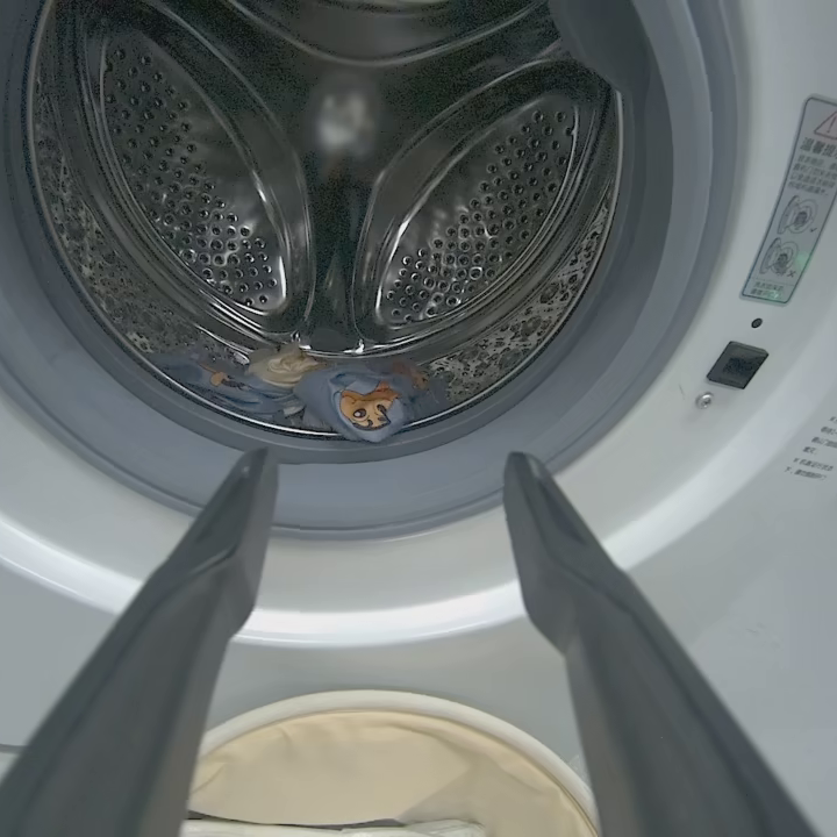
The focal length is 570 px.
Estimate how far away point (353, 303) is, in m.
0.62
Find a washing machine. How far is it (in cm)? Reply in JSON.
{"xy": [641, 230], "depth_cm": 25.7}
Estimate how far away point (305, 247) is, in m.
0.59
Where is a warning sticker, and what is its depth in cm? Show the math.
Position in the image: (832, 120)
Opposite edges: (770, 301), (836, 104)
Size in pixels = sqrt((836 - 770)**2 + (301 - 104)**2) = 208 px
True size ~ 8.3 cm
Depth = focal length * true size / size in pixels = 570 * 8.3 / 208 = 22.7 cm
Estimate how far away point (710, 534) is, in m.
0.33
